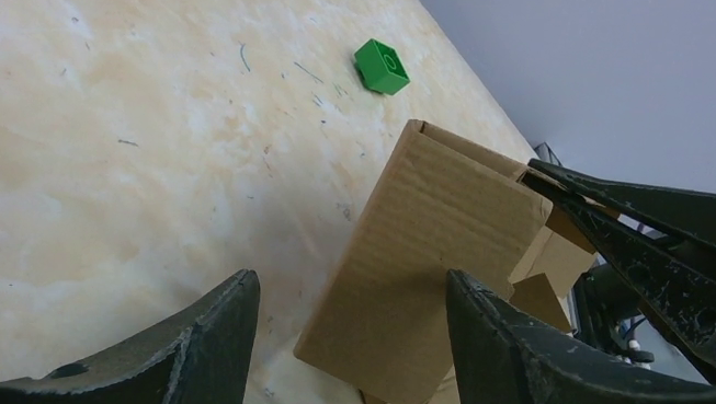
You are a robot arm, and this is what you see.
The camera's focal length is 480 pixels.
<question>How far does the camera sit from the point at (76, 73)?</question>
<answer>Depth: 171 millimeters.</answer>
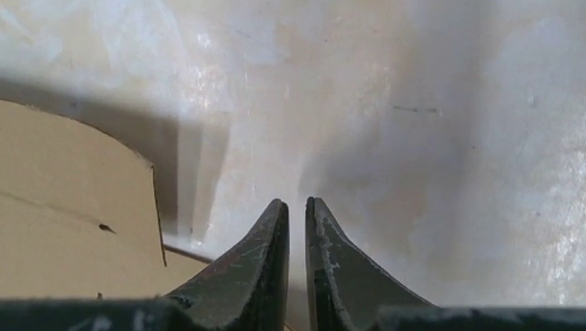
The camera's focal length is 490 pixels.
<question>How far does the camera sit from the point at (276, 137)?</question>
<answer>Depth: 160 millimeters.</answer>
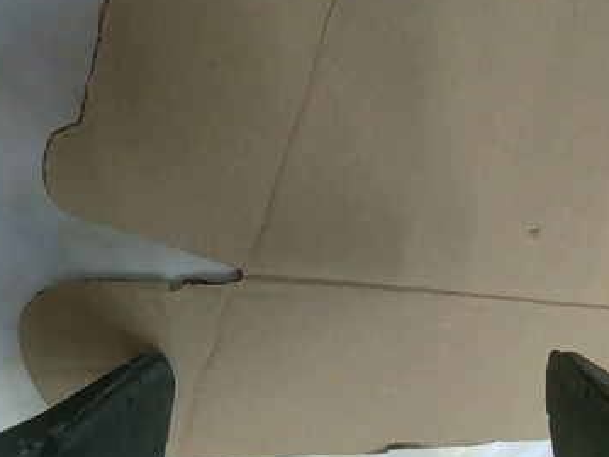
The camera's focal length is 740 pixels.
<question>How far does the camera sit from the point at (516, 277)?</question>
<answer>Depth: 186 millimeters.</answer>
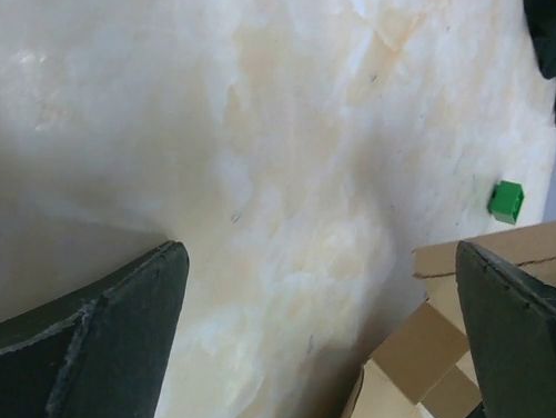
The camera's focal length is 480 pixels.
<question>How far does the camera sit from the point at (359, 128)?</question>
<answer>Depth: 224 millimeters.</answer>
